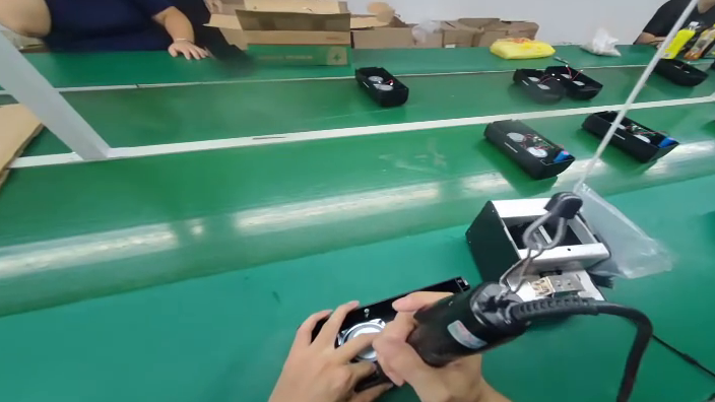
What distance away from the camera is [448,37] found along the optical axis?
2629 millimetres

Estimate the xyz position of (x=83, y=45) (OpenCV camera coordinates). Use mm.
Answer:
(-991, -764, 1256)

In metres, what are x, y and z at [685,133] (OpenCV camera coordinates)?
(1.143, -0.307, 0.931)

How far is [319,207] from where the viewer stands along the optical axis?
2.096ft

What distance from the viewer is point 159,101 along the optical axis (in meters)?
1.055

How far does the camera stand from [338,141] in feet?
2.471

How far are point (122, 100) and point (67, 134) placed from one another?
47.4cm

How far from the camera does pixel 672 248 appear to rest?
1.791 ft

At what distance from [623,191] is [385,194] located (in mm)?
563

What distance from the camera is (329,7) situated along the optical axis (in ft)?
3.624

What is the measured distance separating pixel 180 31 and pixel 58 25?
1.381ft

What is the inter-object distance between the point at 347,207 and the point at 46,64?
1462mm

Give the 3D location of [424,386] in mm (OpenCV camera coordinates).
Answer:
(47, 164, 229)

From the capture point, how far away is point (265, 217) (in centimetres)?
62.3

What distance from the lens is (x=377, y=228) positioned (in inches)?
23.57

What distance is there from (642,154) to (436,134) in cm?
57.7

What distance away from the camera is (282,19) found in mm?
932

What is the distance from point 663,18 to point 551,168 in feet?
6.641
